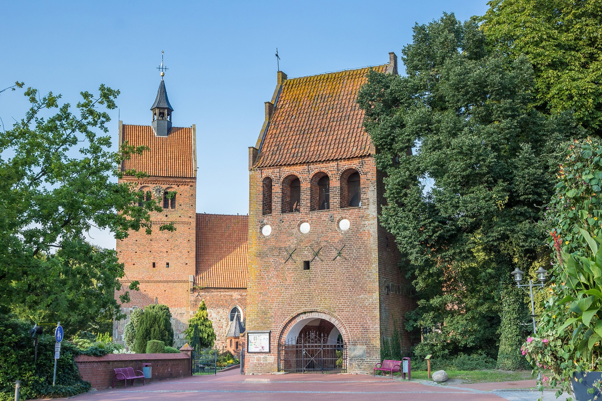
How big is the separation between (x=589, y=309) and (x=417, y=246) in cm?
1658

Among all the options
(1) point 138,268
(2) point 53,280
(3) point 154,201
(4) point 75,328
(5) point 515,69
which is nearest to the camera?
(2) point 53,280

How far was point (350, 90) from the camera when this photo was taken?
25.9 metres

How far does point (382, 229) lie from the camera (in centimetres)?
2306

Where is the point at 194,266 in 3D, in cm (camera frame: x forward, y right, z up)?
(3762, -689, -427)

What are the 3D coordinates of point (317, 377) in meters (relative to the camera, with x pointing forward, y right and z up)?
(20.70, 0.60, -6.31)

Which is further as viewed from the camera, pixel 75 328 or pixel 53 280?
pixel 75 328

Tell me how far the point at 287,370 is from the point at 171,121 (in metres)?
24.5

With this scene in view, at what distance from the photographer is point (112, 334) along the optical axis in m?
38.5

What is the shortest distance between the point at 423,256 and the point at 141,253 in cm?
2191

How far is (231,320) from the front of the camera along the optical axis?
1464 inches

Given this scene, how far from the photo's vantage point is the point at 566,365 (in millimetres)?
4918

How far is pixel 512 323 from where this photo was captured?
20.4 meters

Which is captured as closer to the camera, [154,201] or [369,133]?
[154,201]

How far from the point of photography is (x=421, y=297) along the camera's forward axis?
25.6 meters

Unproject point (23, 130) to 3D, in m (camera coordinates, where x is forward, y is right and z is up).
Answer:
(15.92, -7.59, 1.93)

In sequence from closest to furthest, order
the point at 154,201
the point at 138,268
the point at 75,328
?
the point at 154,201 → the point at 138,268 → the point at 75,328

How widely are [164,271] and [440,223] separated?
21.4 m

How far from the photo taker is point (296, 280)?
76.9ft

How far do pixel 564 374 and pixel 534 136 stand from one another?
17.5 m

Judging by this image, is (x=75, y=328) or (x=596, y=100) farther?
(x=75, y=328)

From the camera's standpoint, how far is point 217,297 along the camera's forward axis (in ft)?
122

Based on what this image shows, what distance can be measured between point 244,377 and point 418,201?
9.22 meters
